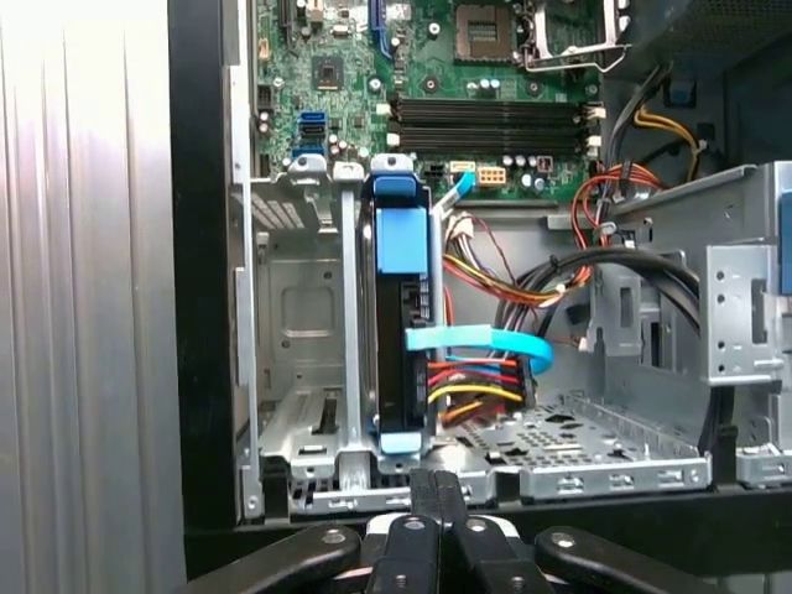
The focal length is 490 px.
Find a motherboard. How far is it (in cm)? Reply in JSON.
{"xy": [422, 79], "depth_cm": 35.2}
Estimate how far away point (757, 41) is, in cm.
32.8
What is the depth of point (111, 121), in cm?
34.9
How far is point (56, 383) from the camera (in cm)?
34.7
